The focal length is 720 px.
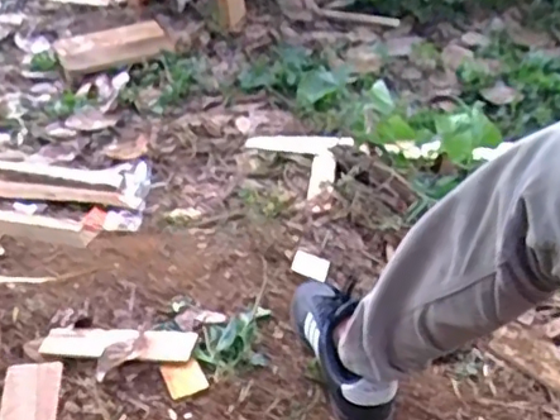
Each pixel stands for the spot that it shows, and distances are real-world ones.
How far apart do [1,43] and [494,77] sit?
4.673 ft

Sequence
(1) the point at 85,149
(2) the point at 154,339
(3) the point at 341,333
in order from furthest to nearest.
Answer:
(1) the point at 85,149
(2) the point at 154,339
(3) the point at 341,333

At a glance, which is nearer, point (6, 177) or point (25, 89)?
point (6, 177)

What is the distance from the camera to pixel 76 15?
225.1 cm

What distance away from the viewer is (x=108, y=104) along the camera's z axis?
1.872 m

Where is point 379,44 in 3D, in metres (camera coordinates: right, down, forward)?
(0.313, -0.517, 2.258)

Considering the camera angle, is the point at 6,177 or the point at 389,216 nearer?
the point at 389,216

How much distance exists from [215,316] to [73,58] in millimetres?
1191

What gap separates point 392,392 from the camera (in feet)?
2.861

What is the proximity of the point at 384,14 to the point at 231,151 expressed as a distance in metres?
1.011

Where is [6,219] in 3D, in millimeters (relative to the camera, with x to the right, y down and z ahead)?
(-384, 13, 1032)

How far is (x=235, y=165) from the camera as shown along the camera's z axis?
1.647m

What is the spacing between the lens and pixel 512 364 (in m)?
1.016

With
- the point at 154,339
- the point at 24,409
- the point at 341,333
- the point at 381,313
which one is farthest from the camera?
the point at 154,339

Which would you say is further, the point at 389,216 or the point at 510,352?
the point at 389,216

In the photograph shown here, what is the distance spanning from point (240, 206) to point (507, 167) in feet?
2.732

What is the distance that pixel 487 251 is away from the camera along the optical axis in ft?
2.050

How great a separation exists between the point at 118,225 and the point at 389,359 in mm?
735

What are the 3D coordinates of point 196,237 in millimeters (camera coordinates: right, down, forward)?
(-151, 49, 1321)

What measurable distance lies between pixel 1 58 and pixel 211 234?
113.2 cm

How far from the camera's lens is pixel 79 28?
220.2cm

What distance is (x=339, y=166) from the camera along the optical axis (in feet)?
4.761

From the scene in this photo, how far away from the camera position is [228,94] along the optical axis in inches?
76.66
